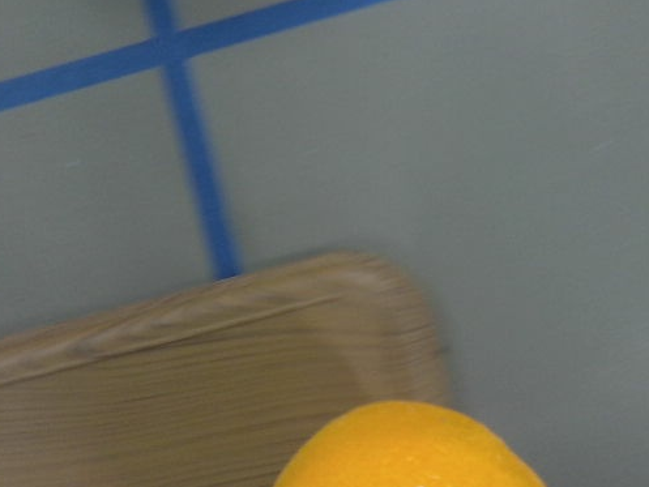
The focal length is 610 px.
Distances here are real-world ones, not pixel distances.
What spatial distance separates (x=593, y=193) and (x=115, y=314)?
0.175 metres

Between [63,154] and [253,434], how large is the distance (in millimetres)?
118

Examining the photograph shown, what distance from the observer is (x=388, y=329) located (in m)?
0.206

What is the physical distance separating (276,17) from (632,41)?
0.431ft

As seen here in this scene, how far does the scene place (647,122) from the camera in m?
0.216

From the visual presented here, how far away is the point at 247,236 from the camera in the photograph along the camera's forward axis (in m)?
0.218

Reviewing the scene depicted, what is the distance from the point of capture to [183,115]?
0.717ft

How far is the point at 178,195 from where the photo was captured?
0.718 feet

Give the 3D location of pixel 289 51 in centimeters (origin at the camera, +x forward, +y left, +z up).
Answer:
(21.8, 1.3, 6.9)

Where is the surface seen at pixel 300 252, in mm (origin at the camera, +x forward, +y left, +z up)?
(218, 8, -3)

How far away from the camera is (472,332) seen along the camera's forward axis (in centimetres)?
21.8

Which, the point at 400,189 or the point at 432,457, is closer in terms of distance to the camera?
the point at 432,457

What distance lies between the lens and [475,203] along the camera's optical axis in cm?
21.8

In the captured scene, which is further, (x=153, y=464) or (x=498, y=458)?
(x=153, y=464)

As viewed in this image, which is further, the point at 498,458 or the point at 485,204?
the point at 485,204

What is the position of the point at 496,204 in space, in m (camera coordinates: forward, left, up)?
(0.217, -0.063, 0.014)

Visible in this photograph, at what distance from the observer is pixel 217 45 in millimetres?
218

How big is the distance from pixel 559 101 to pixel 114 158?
0.532 ft

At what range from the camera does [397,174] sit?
0.714ft

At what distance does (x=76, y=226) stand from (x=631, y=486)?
222 millimetres

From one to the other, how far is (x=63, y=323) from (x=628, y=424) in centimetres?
20.5
